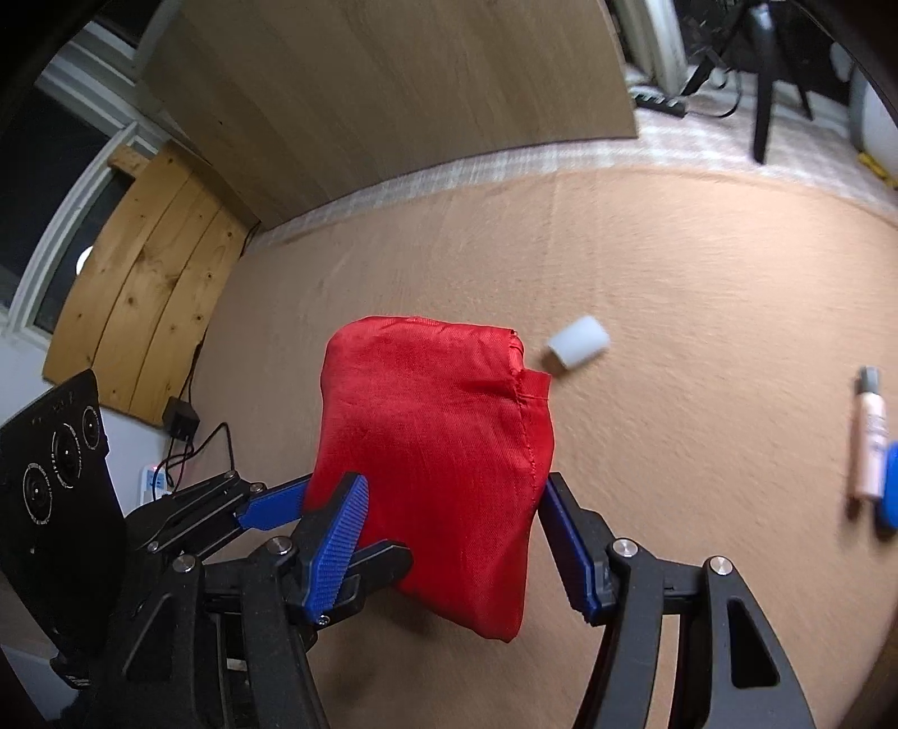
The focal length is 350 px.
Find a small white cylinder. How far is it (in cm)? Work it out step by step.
Position in the image: (578, 342)
Endpoints: (568, 326), (590, 358)
Size in the image = √((590 - 568)² + (358 - 326)²) = 39 px
Real size ≈ 2.1 cm
Distance from the camera = focal length · real size / size in the image = 350 · 2.1 / 39 = 18.8 cm
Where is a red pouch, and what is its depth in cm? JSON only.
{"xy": [438, 411], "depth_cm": 11.4}
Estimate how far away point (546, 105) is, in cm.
22.3
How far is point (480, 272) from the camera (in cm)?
24.0
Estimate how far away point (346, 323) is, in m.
0.292
